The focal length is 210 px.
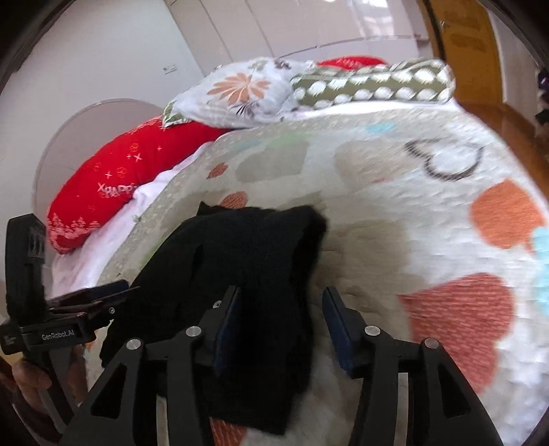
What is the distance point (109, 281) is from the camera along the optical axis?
296 mm

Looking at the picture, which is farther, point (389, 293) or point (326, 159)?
point (326, 159)

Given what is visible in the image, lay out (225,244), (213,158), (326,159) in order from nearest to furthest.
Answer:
(225,244)
(326,159)
(213,158)

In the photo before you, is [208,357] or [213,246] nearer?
[208,357]

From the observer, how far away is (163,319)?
141mm

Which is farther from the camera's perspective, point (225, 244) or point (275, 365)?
point (225, 244)

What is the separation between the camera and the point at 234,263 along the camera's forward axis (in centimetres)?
15.0

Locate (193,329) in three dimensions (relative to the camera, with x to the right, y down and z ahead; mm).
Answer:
(-35, 38, 74)

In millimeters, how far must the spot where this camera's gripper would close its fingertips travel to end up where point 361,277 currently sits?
60

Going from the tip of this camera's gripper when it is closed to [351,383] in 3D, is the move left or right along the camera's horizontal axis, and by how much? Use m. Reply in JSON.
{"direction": "right", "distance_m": 0.041}

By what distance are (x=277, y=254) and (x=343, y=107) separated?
16.66 inches

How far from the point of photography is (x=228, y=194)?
31.0cm

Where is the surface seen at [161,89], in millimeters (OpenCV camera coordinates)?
(-1083, -1345, 1357)

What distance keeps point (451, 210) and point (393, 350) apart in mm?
144

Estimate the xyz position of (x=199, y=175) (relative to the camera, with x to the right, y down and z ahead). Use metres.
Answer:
(-0.164, -0.126, 0.400)

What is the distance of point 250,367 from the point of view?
0.334 feet

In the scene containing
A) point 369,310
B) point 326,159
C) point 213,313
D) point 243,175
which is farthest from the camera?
point 243,175

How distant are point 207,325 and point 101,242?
2.234 feet

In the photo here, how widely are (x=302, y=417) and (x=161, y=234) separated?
1.093ft

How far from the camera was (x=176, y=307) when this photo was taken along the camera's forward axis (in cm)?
14.5

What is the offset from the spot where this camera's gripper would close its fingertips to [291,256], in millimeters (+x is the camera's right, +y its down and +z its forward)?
(6, -24, 4)

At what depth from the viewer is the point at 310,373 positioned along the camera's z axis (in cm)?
11.1

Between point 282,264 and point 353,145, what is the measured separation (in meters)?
0.226

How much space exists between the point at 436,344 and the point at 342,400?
6.7 cm

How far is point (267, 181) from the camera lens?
0.287 meters

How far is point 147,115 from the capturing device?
1.312 m

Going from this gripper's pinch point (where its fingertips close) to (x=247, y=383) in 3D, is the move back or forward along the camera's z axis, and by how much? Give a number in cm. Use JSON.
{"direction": "back", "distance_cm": 3.3}
